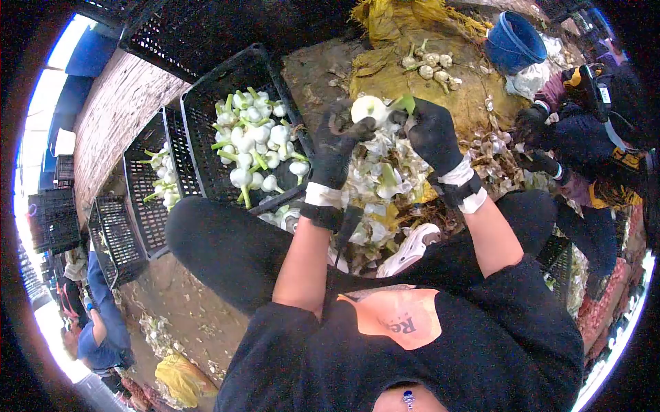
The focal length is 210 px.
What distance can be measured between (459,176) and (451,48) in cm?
78.8

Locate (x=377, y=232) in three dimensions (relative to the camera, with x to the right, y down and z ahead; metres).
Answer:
(0.133, 0.092, 0.619)

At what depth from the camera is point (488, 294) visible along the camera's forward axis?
0.738 feet

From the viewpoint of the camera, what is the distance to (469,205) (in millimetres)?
260

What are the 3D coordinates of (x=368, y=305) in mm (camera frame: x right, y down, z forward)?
(49, 142, 263)

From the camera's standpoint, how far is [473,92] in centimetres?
62.1

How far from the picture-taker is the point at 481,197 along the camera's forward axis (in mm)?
248

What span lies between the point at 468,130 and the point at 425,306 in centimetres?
70.4

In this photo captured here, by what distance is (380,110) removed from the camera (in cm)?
29.1

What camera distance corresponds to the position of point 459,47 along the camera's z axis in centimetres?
61.3

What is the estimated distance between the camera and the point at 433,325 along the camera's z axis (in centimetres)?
19.6

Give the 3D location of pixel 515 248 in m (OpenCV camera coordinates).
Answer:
(0.287, 0.074, 0.234)

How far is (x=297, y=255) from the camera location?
310mm

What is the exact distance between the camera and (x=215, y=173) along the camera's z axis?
0.572 meters
